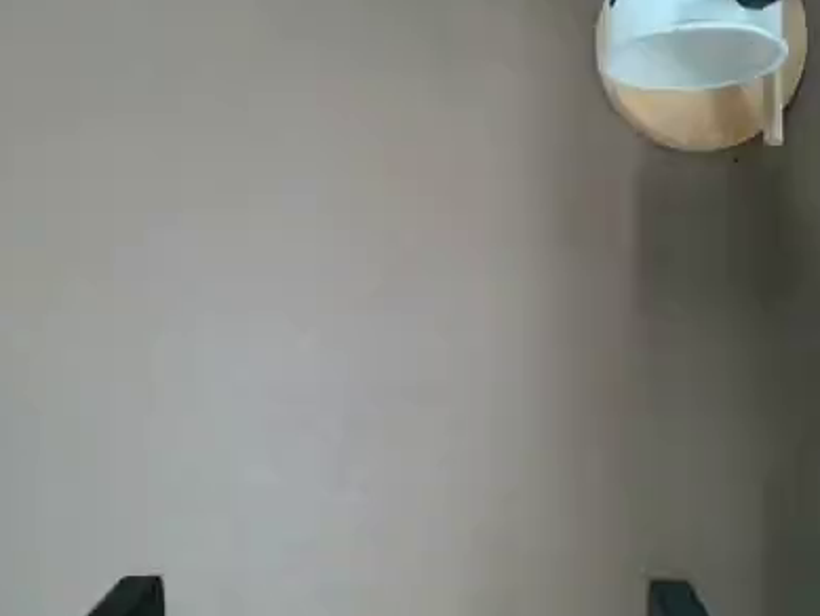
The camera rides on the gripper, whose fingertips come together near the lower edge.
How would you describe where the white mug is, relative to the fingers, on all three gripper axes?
0.115 m right, 0.170 m up and 0.251 m forward

